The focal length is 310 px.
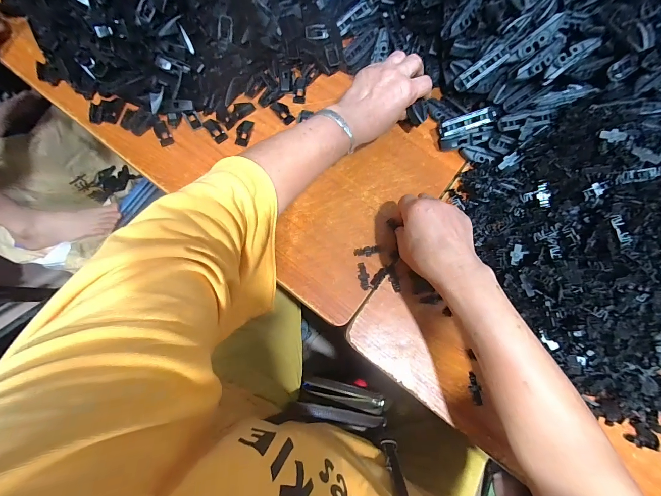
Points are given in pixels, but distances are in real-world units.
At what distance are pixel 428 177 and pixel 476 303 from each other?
221mm

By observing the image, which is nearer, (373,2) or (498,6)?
(498,6)

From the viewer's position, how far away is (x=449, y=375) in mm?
376

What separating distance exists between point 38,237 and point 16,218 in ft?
0.190

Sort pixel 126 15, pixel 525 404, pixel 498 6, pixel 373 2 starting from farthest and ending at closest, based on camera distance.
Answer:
pixel 373 2 → pixel 126 15 → pixel 498 6 → pixel 525 404

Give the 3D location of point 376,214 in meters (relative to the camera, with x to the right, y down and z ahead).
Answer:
(0.064, -0.045, 0.424)

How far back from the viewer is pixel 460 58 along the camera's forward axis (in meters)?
0.425

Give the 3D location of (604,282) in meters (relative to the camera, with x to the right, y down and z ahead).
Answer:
(0.295, 0.037, 0.330)

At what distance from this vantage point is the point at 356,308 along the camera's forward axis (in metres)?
0.386

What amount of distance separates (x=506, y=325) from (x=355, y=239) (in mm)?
202

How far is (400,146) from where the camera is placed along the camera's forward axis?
1.498 ft

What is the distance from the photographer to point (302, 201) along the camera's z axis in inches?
16.85

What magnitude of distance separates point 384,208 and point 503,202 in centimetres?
15.4

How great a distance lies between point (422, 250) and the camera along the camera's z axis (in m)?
0.315

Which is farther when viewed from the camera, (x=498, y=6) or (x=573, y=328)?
(x=498, y=6)

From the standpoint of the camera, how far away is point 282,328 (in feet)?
1.658

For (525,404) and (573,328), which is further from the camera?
(573,328)

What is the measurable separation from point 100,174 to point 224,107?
71.1 cm

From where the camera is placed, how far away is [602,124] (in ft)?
1.189

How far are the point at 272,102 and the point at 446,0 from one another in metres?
0.277

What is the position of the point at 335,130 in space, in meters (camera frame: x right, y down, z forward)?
(0.006, -0.133, 0.346)

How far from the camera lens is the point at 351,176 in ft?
1.443

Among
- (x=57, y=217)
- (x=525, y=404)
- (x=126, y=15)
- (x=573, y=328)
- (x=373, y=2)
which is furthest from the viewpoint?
(x=57, y=217)
